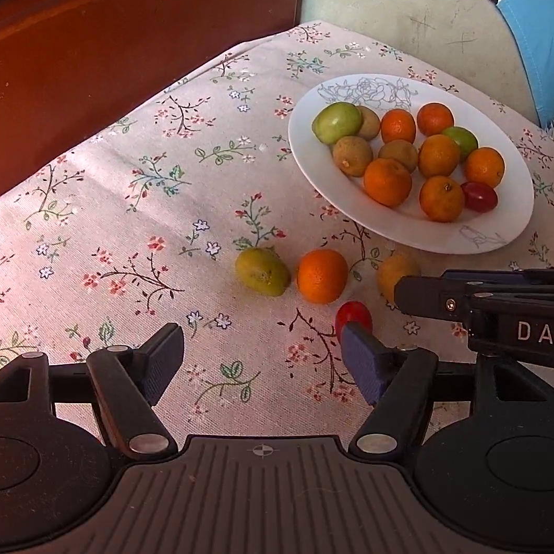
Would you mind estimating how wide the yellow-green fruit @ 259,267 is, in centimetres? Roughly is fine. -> approximately 3 cm
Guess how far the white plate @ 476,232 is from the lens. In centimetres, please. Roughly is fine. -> approximately 23 cm
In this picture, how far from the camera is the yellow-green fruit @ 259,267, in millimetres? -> approximately 201 mm
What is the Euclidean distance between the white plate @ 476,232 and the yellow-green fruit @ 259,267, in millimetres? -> approximately 148 mm
